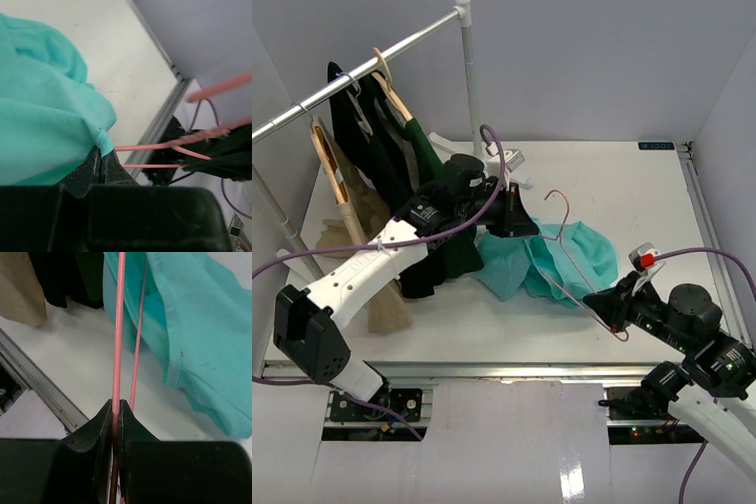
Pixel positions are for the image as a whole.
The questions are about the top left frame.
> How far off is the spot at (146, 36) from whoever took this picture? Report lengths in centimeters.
approximately 59.0 centimeters
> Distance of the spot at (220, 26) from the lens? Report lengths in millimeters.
approximately 564 millimeters
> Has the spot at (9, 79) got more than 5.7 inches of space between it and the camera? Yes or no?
yes
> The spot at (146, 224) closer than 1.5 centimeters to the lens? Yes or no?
no
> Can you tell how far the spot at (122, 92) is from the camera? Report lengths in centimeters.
approximately 50.9 centimeters
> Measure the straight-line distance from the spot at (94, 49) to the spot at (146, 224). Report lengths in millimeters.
approximately 486 millimeters
